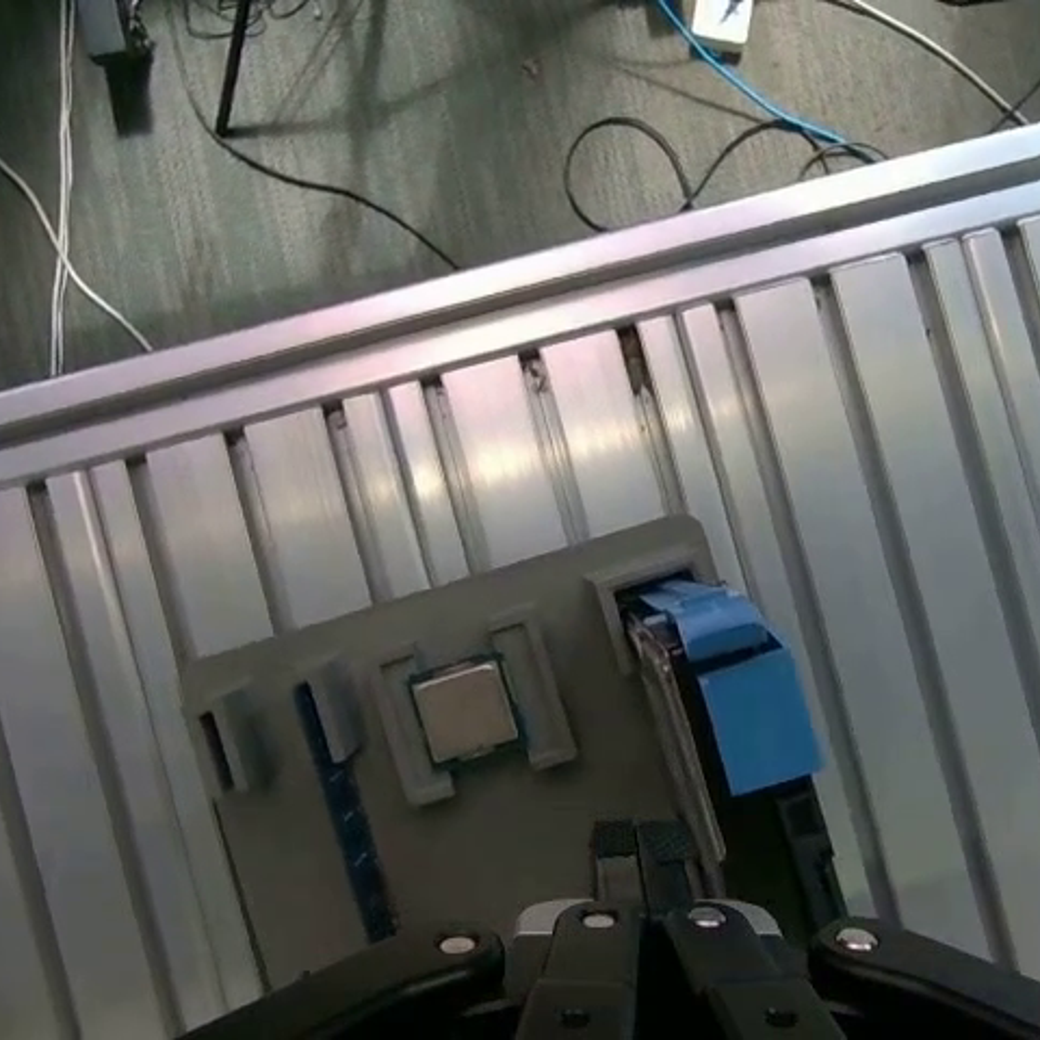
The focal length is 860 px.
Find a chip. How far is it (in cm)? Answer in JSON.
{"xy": [462, 711], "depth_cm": 31.4}
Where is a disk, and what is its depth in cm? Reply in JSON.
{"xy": [737, 690], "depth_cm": 17.7}
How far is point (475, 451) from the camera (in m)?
0.34
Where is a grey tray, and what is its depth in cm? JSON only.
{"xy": [460, 869], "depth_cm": 32.3}
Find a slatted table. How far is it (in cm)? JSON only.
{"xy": [1021, 479], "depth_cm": 34.2}
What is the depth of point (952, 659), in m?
0.34
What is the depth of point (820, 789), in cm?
33.6
